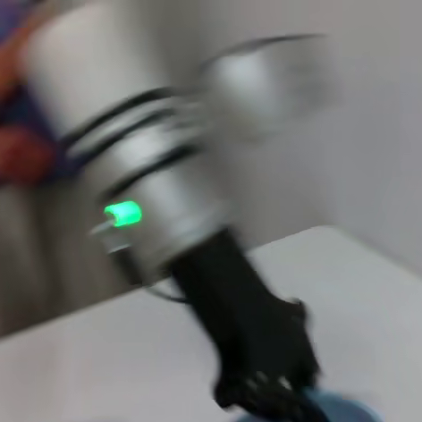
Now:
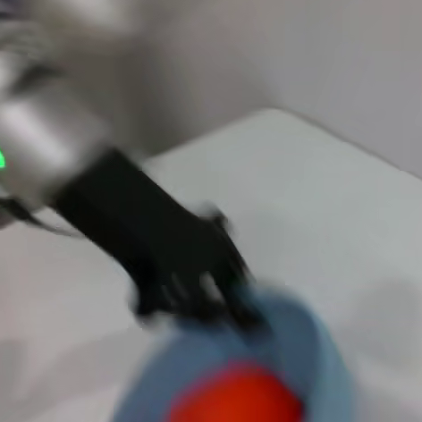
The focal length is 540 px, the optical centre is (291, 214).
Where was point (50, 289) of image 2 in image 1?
[85, 387]
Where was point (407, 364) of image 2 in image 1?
out of view
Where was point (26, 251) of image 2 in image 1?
[69, 349]
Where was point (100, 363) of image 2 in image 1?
out of view
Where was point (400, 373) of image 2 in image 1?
out of view
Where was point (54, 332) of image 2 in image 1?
out of view
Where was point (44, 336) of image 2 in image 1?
out of view
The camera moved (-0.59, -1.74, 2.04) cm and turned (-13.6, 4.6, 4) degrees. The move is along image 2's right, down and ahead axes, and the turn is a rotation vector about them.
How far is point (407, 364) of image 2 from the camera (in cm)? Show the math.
Match in image 1: out of view, so can't triangulate
Depth ~ 41.6 cm
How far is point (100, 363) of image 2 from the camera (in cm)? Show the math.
Match in image 1: out of view, so can't triangulate
Depth ~ 47.4 cm
